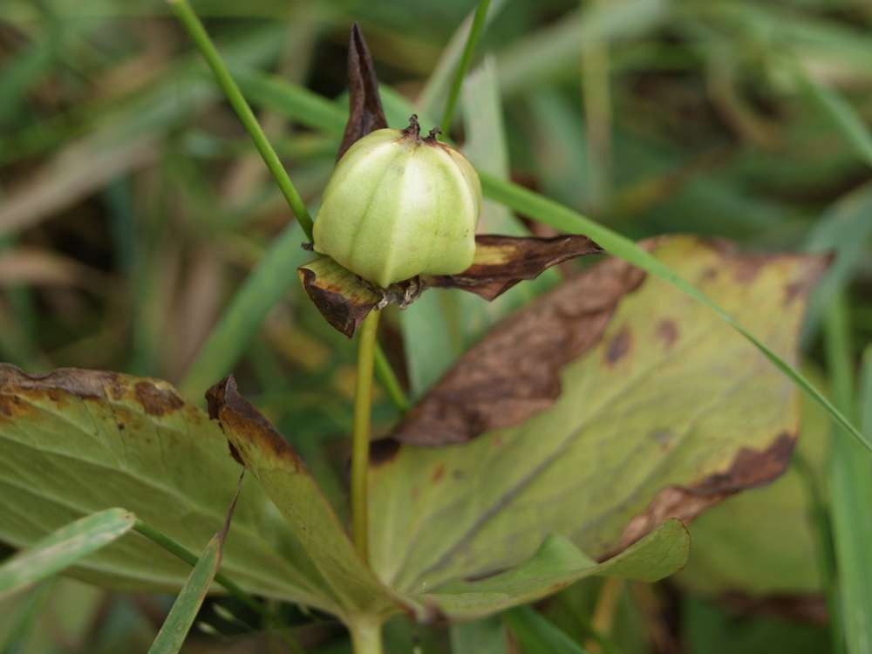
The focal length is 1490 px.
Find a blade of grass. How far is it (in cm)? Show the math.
Location: (623, 250)
Endpoints: (287, 85), (871, 446)
Apparent span = sqrt((871 - 287)^2 + (446 - 85)^2) = 687 px
Physical span: about 8.5 cm
Distance = focal length * physical span / apparent span = 1490 * 8.5 / 687 = 18.4 cm
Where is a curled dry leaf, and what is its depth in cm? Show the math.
Location: (597, 418)
Endpoints: (371, 541), (824, 265)
Apparent span = sqrt((824 - 371)^2 + (541 - 265)^2) = 530 px
Physical span: about 6.8 cm
Distance = focal length * physical span / apparent span = 1490 * 6.8 / 530 = 19.1 cm
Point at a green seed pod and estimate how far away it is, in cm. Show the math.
Location: (399, 208)
Endpoints: (314, 233), (480, 184)
Apparent span = sqrt((480 - 314)^2 + (233 - 184)^2) = 173 px
Physical span: about 1.8 cm
Distance = focal length * physical span / apparent span = 1490 * 1.8 / 173 = 15.5 cm
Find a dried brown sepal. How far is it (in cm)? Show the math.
Location: (475, 279)
Endpoints: (313, 300), (598, 248)
Apparent span = sqrt((598 - 313)^2 + (300 - 248)^2) = 290 px
Physical span: about 3.1 cm
Distance = focal length * physical span / apparent span = 1490 * 3.1 / 290 = 15.9 cm
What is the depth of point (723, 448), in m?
0.189
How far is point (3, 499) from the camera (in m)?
0.173
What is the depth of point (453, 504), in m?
0.187
